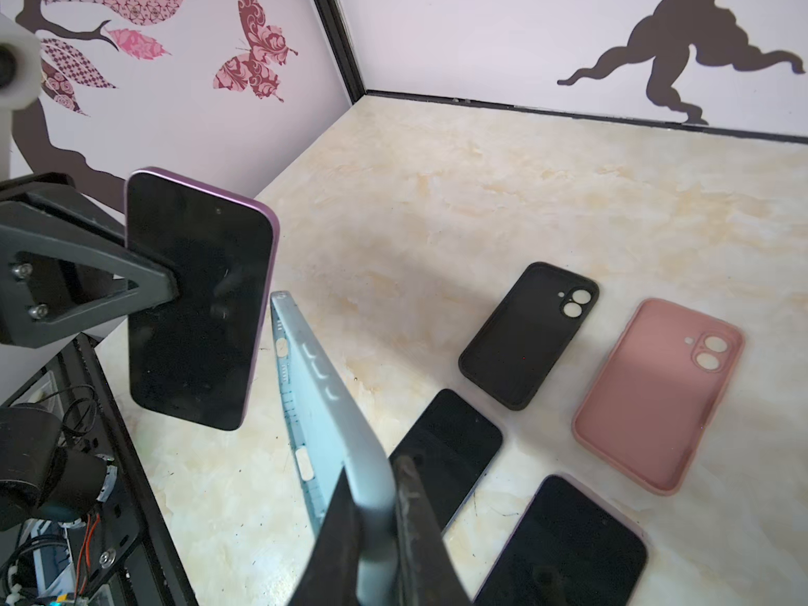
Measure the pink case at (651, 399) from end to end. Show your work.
Physical span ≈ 15.3 cm
Opposite edges: (618, 470), (693, 310)
Span in pixels = √((693 − 618)² + (470 − 310)²) = 177 px
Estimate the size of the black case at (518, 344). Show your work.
Physical span ≈ 15.4 cm
Opposite edges: (486, 392), (568, 271)
Span in pixels = √((568 − 486)² + (392 − 271)²) = 146 px
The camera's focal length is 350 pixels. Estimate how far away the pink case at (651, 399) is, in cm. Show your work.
Depth = focal length × physical span ÷ span in pixels = 350 × 15.3 ÷ 177 = 30.3 cm
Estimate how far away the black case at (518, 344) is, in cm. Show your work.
Depth = focal length × physical span ÷ span in pixels = 350 × 15.4 ÷ 146 = 36.9 cm
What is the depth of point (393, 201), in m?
0.546
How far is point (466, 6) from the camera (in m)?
0.562
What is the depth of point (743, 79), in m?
0.409
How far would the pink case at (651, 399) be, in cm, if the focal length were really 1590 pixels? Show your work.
Depth = focal length × physical span ÷ span in pixels = 1590 × 15.3 ÷ 177 = 137.4 cm
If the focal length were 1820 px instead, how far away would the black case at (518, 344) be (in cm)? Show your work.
Depth = focal length × physical span ÷ span in pixels = 1820 × 15.4 ÷ 146 = 192.0 cm
